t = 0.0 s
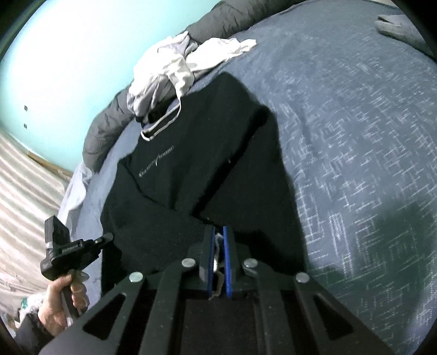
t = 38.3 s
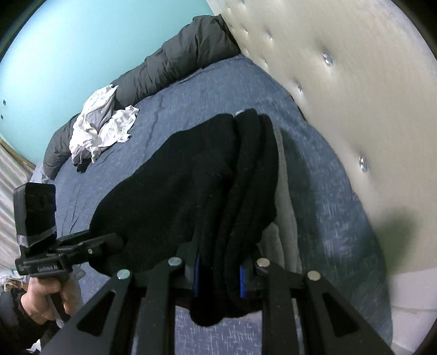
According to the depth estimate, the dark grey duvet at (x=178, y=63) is 0.59 meters from the camera.
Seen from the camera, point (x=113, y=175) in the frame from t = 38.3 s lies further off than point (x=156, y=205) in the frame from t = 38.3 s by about 0.33 meters.
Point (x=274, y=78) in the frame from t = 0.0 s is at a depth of 0.21 meters.
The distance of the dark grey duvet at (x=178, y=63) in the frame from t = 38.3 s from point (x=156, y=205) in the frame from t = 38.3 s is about 0.72 meters.
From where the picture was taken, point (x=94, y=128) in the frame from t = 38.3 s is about 0.60 meters away.
